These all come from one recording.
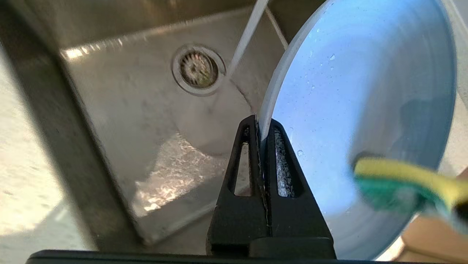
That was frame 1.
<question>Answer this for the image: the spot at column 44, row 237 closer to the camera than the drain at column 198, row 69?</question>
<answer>Yes</answer>
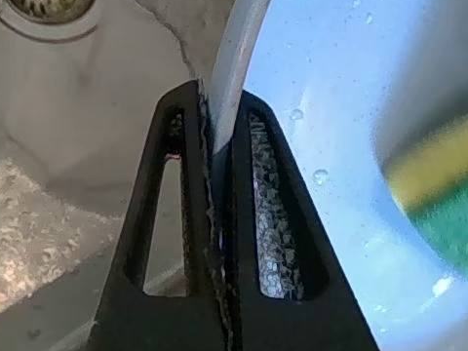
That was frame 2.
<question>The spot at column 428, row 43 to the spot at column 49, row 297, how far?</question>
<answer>35 centimetres</answer>
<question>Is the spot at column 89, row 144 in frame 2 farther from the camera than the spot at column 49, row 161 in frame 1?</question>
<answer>Yes</answer>
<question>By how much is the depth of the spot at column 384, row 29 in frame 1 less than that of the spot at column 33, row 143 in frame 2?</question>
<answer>32 centimetres</answer>
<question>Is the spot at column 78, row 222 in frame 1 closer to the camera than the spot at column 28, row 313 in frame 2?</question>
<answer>Yes</answer>
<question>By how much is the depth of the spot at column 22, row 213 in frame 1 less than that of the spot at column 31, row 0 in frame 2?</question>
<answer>31 centimetres</answer>
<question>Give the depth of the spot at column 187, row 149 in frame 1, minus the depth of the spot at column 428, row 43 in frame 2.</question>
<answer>27 centimetres</answer>
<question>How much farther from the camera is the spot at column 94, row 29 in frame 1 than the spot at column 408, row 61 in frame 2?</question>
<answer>21 centimetres</answer>
